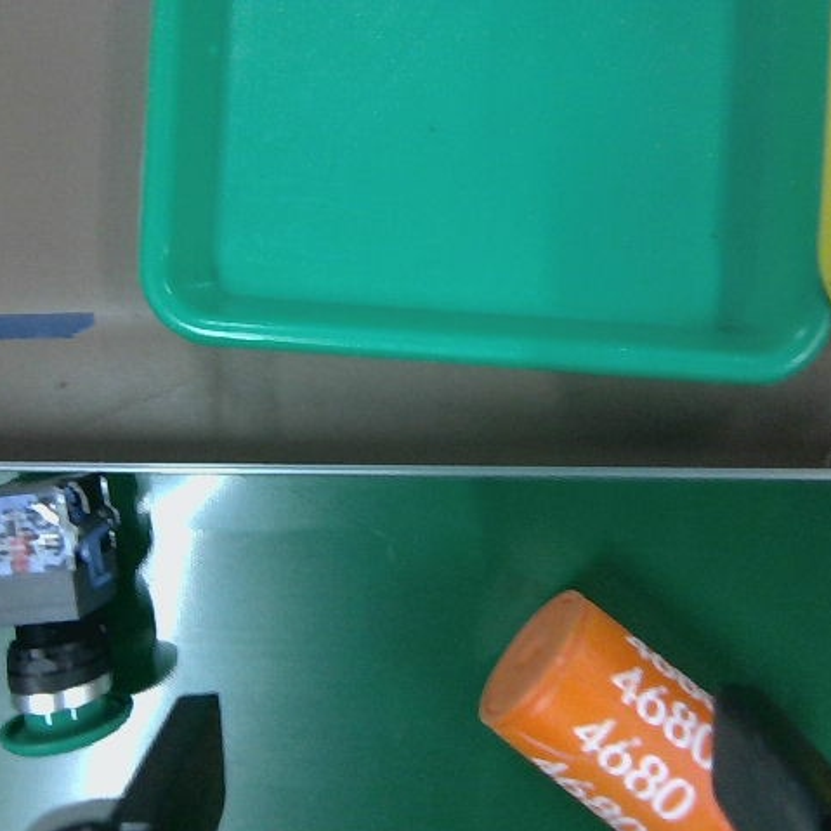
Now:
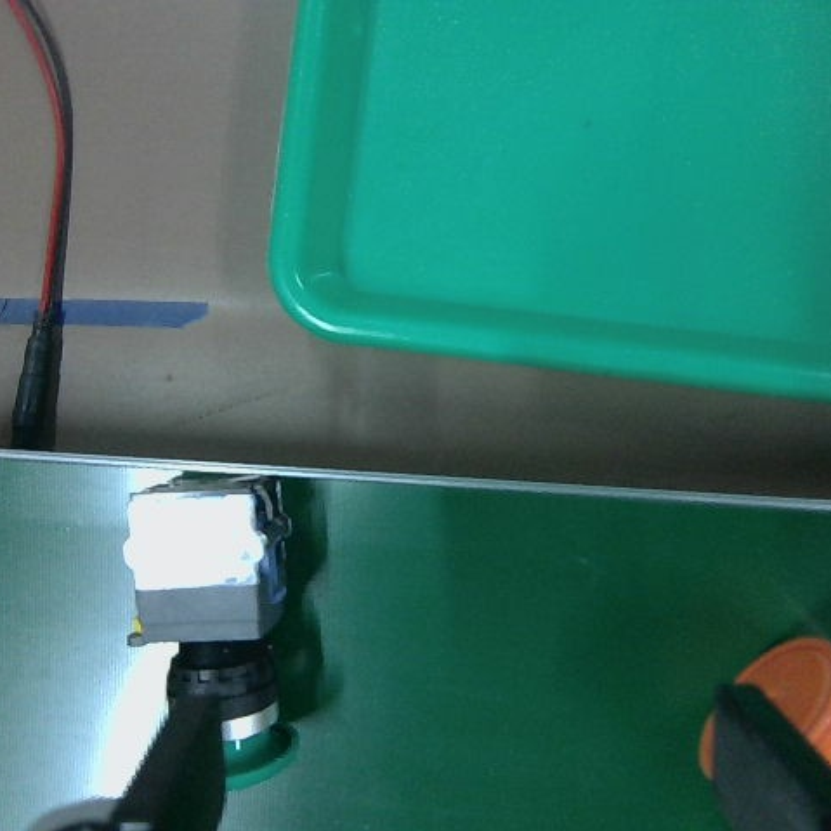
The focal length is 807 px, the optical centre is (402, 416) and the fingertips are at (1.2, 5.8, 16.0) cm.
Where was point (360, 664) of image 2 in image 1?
[186, 636]
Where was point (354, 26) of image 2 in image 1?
[209, 45]
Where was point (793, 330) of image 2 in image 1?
[617, 312]
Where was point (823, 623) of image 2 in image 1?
[594, 578]
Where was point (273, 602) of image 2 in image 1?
[95, 585]
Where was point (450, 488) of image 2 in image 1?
[260, 475]
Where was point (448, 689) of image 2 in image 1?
[265, 656]
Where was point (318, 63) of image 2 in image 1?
[172, 83]
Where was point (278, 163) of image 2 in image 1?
[142, 178]
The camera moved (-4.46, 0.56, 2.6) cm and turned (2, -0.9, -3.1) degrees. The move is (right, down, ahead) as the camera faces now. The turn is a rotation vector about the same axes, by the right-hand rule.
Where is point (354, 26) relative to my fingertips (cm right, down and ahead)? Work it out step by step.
Same point in image 1: (209, 45)
Lens distortion: small
With the camera's turn undone = (209, 45) rotated by (-2, 0.9, 3.1) degrees = (244, 70)
Shift in x = 244 - 354 = -110 px
Pixels from centre = 244 - 402 = -158 px
Depth = (focal length * move right - pixels from centre * move ahead) / shift = (807 * (-4.46) - (-158) * 2.6) / (-110) = (-3599.22 - (-410.8)) / (-110) = -3188.42 / (-110) = 29.0 cm
Right of the camera = (x - centre x) * depth / focal length = (354 - 402) * 29.0 / 807 = -1.7 cm
Down from the camera = (y - centre y) * depth / focal length = (26 - 416) * 29.0 / 807 = -14.0 cm
Offset = (right, down, depth) - fingertips = (-1.7, -14.0, 29.0) - (1.2, 5.8, 16.0) = (-2.9, -19.8, 13.0) cm
Would closing now pinch that exact spot? no
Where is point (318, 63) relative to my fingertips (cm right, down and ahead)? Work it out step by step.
Same point in image 1: (172, 83)
Lens distortion: small
With the camera's turn undone = (172, 83) rotated by (-2, 0.9, 3.1) degrees = (206, 105)
Shift in x = 206 - 318 = -112 px
Pixels from centre = 206 - 402 = -196 px
Depth = (focal length * move right - pixels from centre * move ahead) / shift = (807 * (-4.46) - (-196) * 2.6) / (-112) = (-3599.22 - (-509.6)) / (-112) = -3089.62 / (-112) = 27.6 cm
Right of the camera = (x - centre x) * depth / focal length = (318 - 402) * 27.6 / 807 = -2.9 cm
Down from the camera = (y - centre y) * depth / focal length = (63 - 416) * 27.6 / 807 = -12.1 cm
Offset = (right, down, depth) - fingertips = (-2.9, -12.1, 27.6) - (1.2, 5.8, 16.0) = (-4.1, -17.9, 11.6) cm
Would closing now pinch that exact spot? no
